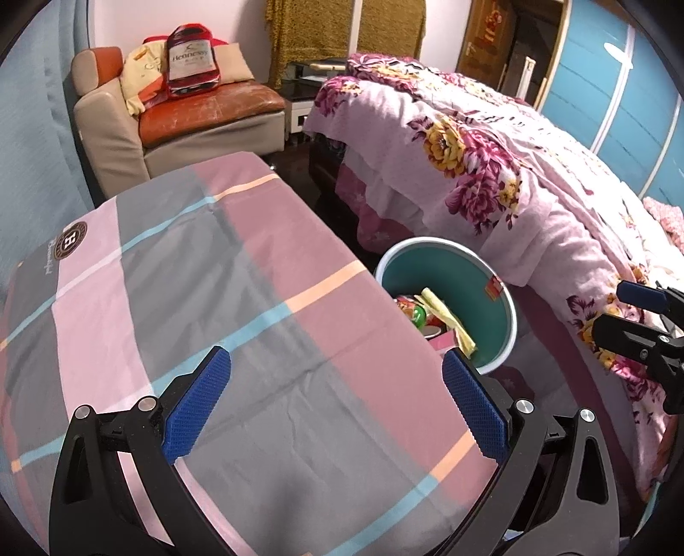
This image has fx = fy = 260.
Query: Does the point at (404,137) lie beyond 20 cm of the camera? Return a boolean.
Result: True
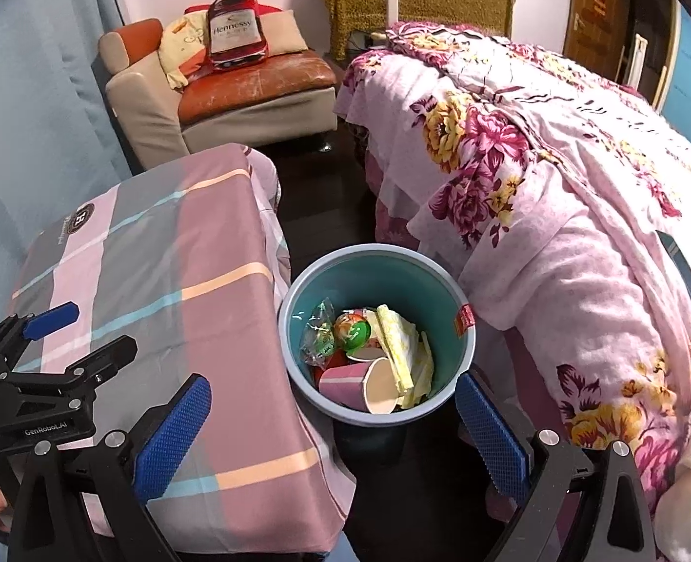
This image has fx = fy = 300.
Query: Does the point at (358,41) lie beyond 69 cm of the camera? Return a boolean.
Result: True
